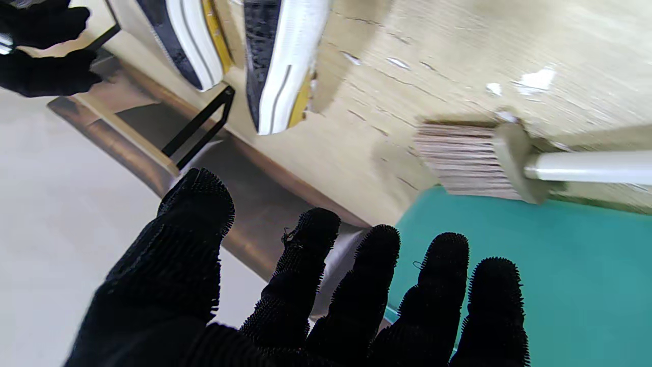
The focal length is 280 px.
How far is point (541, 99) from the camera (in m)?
0.172
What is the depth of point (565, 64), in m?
0.148
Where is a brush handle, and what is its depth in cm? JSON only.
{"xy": [619, 167], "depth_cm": 15.7}
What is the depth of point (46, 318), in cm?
50.0
